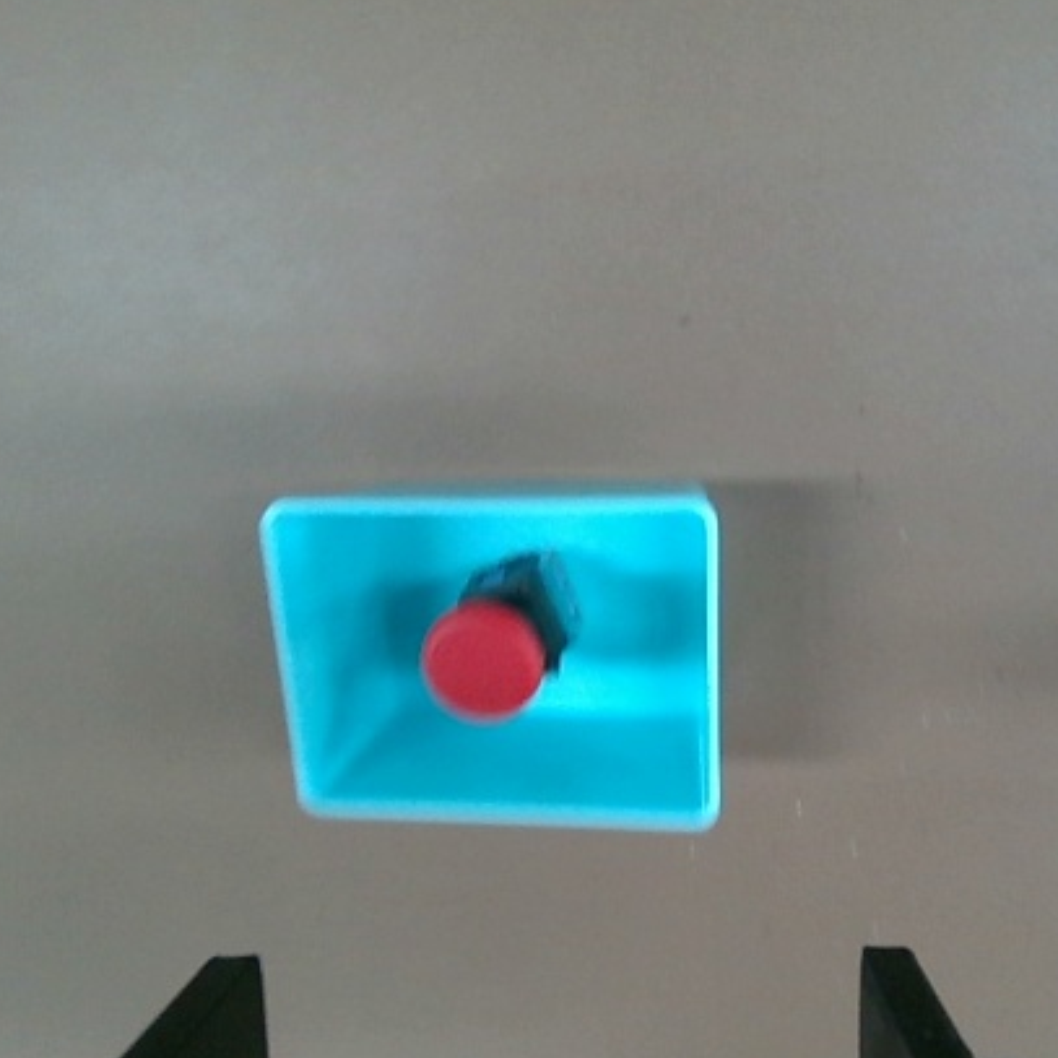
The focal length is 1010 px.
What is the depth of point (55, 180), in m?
0.364
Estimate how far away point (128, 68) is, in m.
0.350
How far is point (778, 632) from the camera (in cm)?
37.9
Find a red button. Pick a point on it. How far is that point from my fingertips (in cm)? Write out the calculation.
Where the fingertips would meet: pixel (568, 974), depth ≈ 16.4 cm
Red button: pixel (482, 653), depth ≈ 31.0 cm
Ahead = object depth - fingertip depth = 31.0 - 16.4 = 14.6 cm
Right of the fingertips ≈ -3.6 cm
Down from the fingertips ≈ -4.4 cm
Total distance = √(ahead² + right² + down²) = √(14.6² + (-3.6)² + (-4.4)²) = 15.7 cm
